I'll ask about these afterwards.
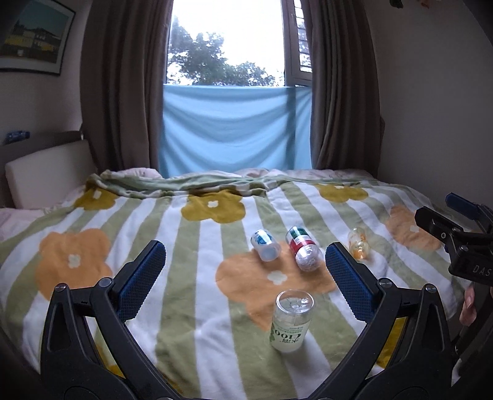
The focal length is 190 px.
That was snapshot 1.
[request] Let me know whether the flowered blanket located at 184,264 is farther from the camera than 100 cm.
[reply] no
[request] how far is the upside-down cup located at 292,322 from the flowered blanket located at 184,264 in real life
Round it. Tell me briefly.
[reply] Best guess: 31 cm.
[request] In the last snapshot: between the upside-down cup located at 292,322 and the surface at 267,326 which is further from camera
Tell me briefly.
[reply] the surface at 267,326
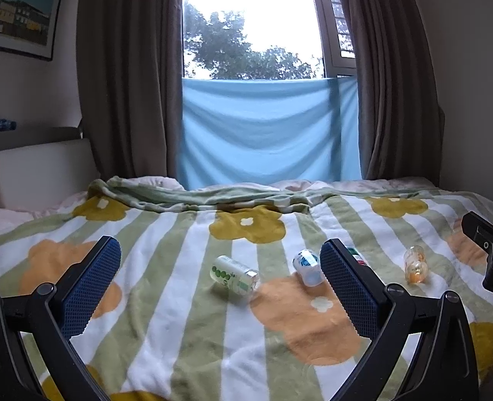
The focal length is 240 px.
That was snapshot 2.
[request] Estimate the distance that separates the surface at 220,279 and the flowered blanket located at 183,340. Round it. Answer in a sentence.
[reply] It comes to 16 cm.
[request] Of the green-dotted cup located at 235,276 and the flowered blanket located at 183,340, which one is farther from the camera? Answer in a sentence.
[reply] The green-dotted cup is the more distant one.
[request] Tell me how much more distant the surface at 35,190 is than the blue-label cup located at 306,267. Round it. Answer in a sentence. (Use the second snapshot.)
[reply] It's 15 cm farther away.
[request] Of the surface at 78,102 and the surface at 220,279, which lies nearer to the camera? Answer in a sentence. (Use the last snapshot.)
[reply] The surface at 220,279 is the nearer one.
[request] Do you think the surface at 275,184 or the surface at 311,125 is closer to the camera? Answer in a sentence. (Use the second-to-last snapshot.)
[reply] The surface at 275,184 is the nearer one.
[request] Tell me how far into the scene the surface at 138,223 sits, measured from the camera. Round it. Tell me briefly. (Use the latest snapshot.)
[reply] 70 cm, roughly.
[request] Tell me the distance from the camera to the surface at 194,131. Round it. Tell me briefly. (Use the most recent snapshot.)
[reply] 118 cm from the camera.
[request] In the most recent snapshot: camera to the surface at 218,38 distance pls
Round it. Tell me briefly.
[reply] About 112 cm.
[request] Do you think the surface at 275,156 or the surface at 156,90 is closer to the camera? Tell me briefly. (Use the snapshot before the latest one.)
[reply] Looks like the surface at 156,90.
